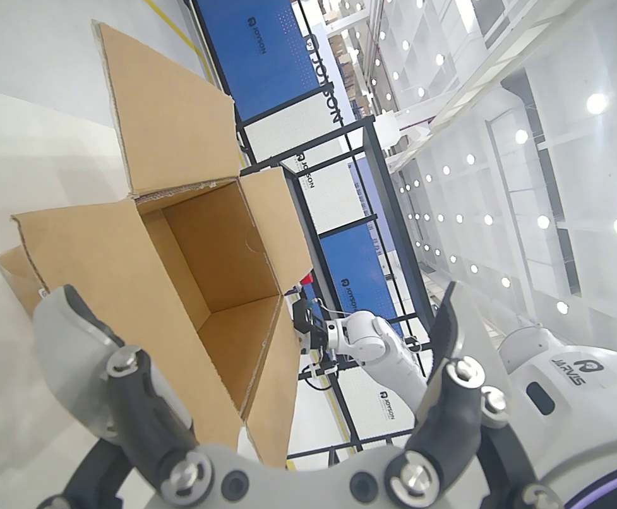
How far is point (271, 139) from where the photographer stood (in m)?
3.352

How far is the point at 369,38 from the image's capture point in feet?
18.691

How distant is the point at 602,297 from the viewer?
13.572 feet

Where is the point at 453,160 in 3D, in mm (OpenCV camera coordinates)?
(2824, -1835, 5957)

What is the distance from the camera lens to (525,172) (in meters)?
4.699

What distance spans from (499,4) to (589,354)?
17.915ft

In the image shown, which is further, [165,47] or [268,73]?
[268,73]

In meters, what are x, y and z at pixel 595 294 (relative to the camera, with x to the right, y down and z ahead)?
(4.188, 0.572, 4.228)

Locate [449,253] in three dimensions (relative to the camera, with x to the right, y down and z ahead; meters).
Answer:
(3.029, -0.020, 6.487)

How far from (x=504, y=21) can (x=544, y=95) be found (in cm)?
115.7

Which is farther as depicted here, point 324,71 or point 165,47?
point 324,71

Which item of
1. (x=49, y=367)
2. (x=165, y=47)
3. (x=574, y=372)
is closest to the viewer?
(x=49, y=367)

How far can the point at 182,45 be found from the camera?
2803 mm

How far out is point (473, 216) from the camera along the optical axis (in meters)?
5.863

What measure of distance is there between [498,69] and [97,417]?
593.0 centimetres

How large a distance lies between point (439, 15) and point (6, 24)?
553.5 cm

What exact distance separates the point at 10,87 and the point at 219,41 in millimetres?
2843

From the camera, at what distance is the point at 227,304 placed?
21.85 inches

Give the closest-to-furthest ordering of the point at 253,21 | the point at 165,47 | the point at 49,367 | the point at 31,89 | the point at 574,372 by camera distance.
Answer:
the point at 49,367, the point at 574,372, the point at 31,89, the point at 165,47, the point at 253,21

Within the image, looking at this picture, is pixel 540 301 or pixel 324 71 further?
pixel 540 301

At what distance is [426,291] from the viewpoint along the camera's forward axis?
1.012 m

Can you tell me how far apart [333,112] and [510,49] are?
9.649 ft

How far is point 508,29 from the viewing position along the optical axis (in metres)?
4.038
